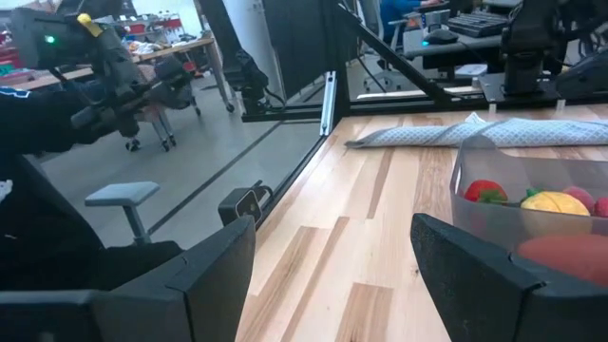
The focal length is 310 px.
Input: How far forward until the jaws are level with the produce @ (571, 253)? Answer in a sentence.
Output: That'd be 9.2 cm.
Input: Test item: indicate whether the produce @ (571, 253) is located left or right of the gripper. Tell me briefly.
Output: The produce @ (571, 253)? right.
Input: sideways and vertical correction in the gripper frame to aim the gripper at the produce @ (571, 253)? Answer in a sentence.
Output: The gripper should go 18.3 cm right and 7.7 cm down.
